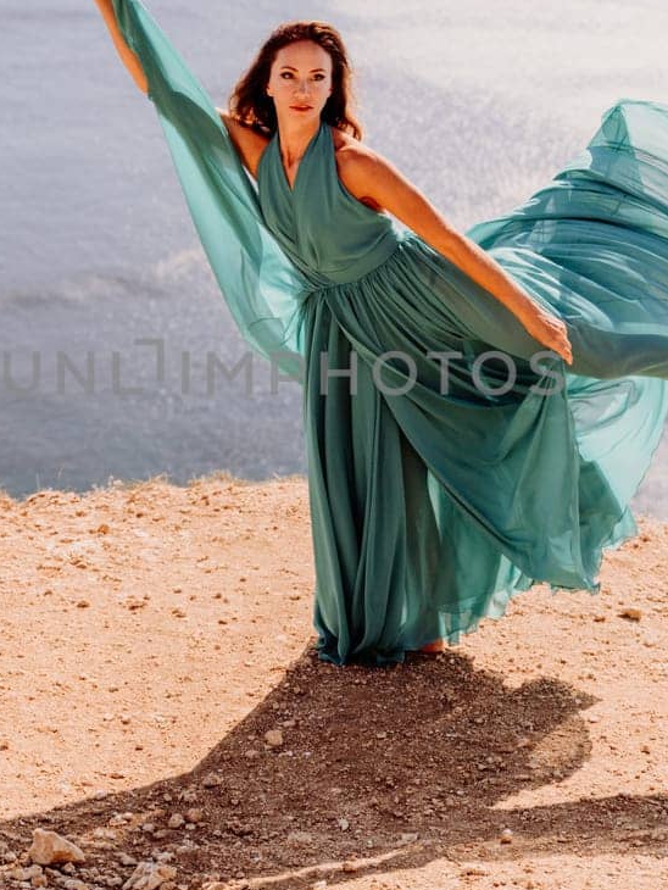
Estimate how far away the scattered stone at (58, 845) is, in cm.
543.8
